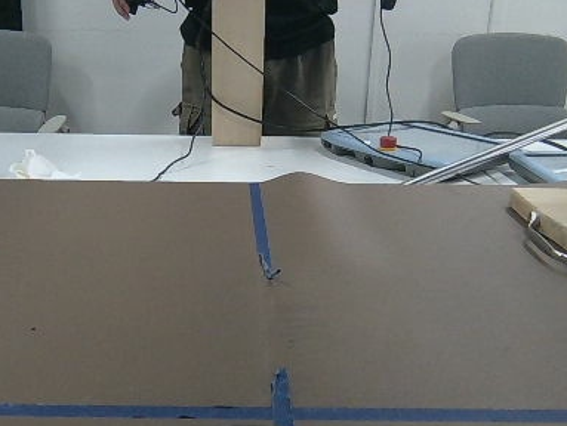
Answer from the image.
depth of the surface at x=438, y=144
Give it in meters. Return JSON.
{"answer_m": 1.23}

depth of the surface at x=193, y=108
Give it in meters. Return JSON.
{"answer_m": 1.69}

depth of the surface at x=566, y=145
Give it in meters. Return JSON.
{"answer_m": 1.39}

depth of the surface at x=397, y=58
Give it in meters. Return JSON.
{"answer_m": 2.59}

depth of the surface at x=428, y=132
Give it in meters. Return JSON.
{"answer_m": 1.32}

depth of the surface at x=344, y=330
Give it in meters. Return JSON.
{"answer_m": 0.42}

